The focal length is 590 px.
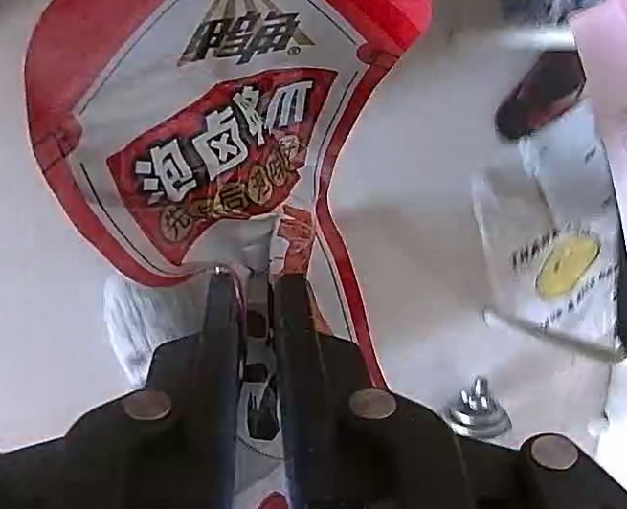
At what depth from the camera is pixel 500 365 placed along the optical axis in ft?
3.38

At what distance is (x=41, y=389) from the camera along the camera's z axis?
842 millimetres

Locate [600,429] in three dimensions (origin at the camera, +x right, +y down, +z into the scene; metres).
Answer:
(0.642, 0.416, 1.174)

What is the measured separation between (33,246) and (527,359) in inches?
34.16

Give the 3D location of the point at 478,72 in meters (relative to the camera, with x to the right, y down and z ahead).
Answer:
(0.262, -0.274, 0.862)

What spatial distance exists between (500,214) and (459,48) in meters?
0.28

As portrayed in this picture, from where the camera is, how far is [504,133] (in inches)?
35.40

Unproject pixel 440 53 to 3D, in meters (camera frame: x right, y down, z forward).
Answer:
(0.198, -0.297, 0.838)

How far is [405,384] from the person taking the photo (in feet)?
3.23

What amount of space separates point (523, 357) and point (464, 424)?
0.17m

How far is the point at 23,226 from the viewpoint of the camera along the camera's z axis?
76.4 cm

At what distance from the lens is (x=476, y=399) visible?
39.05 inches

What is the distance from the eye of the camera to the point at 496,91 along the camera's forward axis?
879mm

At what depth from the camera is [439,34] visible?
0.83 metres

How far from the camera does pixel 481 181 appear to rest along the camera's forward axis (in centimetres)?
91.4

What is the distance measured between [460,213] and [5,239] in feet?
2.28
